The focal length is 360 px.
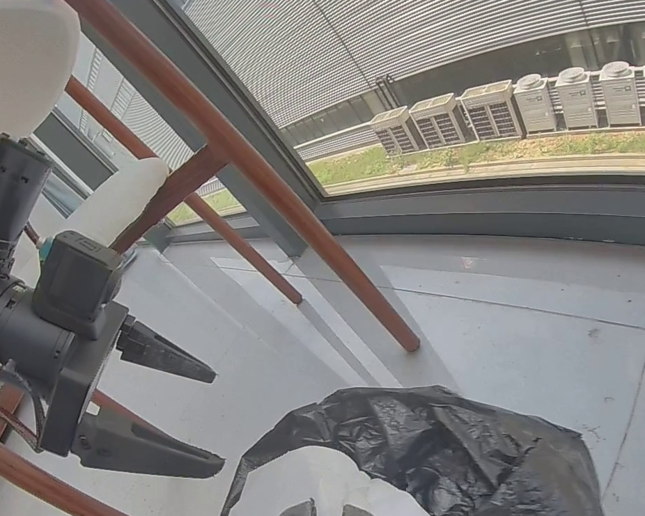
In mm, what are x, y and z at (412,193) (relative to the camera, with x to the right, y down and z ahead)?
(191, -142, 774)

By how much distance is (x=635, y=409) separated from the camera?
0.285 metres

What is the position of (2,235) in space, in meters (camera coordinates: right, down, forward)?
(-0.171, -0.020, 0.158)

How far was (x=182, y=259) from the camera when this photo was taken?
1.677m

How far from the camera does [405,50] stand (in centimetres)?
55.1

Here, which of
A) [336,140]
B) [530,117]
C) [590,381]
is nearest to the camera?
[590,381]

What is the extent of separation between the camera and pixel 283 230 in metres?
0.968

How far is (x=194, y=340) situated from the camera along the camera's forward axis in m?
1.000

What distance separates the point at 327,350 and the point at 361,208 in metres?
0.355

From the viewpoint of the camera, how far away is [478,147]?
0.610 meters

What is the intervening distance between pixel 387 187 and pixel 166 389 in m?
0.780

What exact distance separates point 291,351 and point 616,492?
0.583 metres

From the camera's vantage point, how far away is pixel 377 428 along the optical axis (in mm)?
194

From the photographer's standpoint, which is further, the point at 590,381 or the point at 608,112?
the point at 608,112

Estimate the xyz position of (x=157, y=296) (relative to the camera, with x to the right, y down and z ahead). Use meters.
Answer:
(-0.739, 0.155, 1.530)

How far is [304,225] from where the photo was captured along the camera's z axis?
16.09 inches

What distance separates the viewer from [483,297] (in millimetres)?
525

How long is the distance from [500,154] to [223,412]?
719 millimetres

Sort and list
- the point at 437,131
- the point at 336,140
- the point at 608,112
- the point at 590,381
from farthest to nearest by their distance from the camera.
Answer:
the point at 336,140 → the point at 437,131 → the point at 608,112 → the point at 590,381

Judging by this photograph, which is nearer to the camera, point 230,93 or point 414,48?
point 414,48

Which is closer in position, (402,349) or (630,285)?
(630,285)

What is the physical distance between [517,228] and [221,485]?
66.8cm

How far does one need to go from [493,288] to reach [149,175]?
48.6cm
